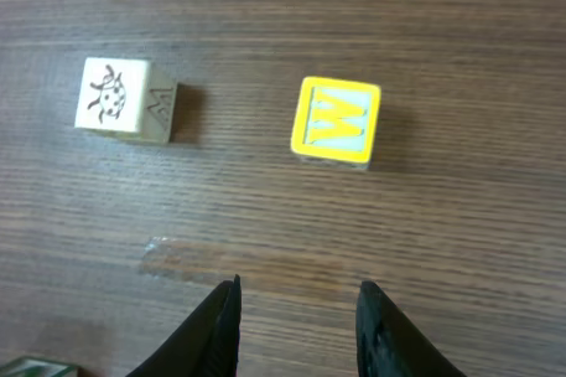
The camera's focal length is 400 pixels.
Question: From the camera's view, which side of the cream cube at (x=126, y=93) faces away from the yellow cube at (x=333, y=134), right or left, so a sideways reach there won't hit the yellow cube at (x=333, y=134)?
Answer: left

Question: Suppose the picture is reflected across a vertical line. Would the cream cube at (x=126, y=93) then sit to the left or right of the yellow cube at (x=333, y=134)?
Answer: right

